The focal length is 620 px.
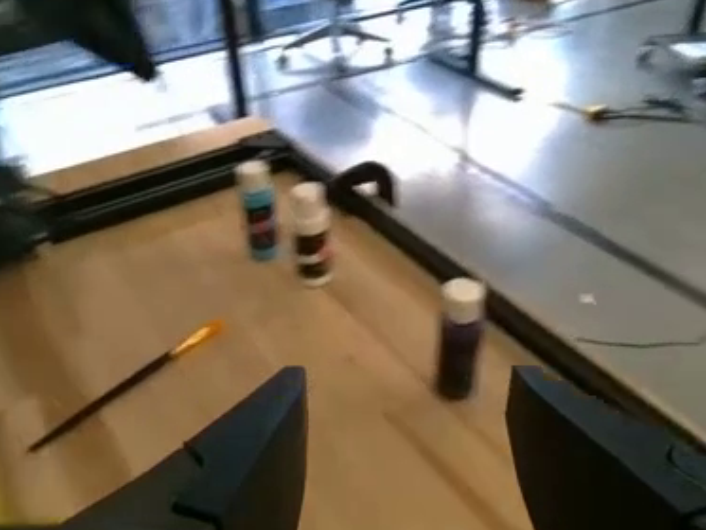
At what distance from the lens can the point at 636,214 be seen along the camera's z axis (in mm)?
2264

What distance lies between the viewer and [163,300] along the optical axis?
0.594 metres

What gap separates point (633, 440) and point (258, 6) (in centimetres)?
392.7

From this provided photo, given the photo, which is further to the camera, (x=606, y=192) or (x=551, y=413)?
(x=606, y=192)

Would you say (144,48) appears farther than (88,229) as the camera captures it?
No

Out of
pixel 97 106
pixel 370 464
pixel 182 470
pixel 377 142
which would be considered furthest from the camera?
pixel 97 106

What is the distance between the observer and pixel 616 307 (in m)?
1.843

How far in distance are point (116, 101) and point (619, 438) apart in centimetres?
351.7

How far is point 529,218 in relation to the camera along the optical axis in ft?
7.425

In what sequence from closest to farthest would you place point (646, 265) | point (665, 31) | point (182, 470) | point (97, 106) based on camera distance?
point (182, 470) < point (646, 265) < point (97, 106) < point (665, 31)

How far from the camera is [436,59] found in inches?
143.76

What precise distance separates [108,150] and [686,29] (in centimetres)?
357.9

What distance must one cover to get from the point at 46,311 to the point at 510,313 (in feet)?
1.423

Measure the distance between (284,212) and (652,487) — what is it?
0.667m

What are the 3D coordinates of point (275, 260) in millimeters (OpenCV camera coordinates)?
(-81, -5, 640)

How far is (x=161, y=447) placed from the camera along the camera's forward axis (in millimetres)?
452

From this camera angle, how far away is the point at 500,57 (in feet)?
11.967

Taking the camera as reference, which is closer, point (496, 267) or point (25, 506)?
point (25, 506)

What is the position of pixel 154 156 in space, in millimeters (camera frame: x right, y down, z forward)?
(-266, -146, 825)

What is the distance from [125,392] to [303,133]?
253.3cm

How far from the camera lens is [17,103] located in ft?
10.715

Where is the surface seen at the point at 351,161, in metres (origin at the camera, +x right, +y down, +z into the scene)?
(-0.008, -0.447, 2.674)

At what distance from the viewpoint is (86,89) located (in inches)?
133.72
